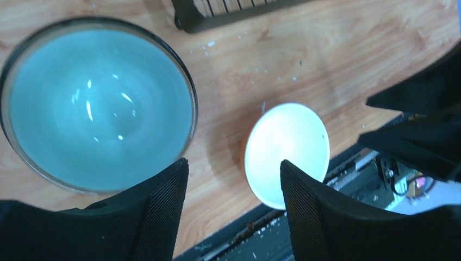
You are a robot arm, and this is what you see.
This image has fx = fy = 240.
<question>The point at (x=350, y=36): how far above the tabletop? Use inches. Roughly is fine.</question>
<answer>Around 0 inches.</answer>
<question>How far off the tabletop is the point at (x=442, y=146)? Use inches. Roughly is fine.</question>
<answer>Around 6 inches.</answer>
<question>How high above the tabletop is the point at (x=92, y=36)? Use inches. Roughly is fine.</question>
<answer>Around 3 inches.</answer>
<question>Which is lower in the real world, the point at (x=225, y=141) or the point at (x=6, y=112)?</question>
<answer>The point at (x=225, y=141).</answer>
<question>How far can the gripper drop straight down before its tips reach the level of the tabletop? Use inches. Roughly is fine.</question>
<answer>Around 5 inches.</answer>
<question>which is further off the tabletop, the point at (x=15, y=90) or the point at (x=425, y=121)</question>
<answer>The point at (x=425, y=121).</answer>
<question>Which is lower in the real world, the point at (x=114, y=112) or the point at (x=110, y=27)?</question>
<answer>The point at (x=114, y=112).</answer>
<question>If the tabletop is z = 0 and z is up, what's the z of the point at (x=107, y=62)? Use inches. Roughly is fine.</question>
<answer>Around 2 inches.</answer>
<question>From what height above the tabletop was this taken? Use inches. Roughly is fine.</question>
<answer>Around 10 inches.</answer>
